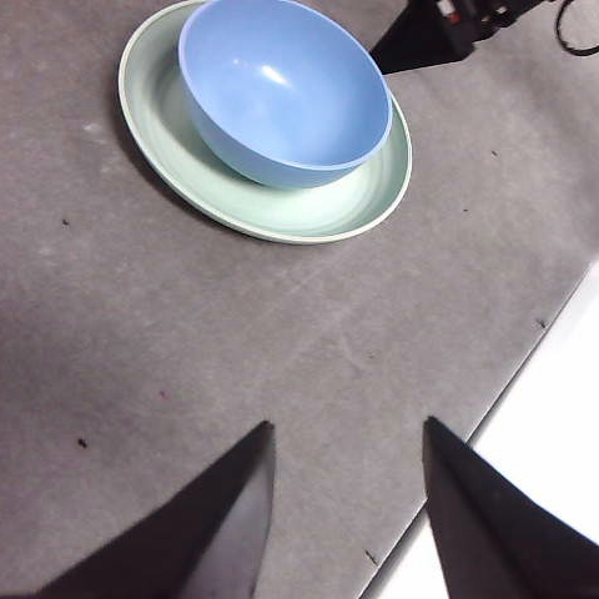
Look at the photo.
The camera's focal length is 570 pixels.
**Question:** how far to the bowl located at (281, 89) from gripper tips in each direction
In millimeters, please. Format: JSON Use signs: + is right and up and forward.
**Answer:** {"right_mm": -51, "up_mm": 70, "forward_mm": 333}

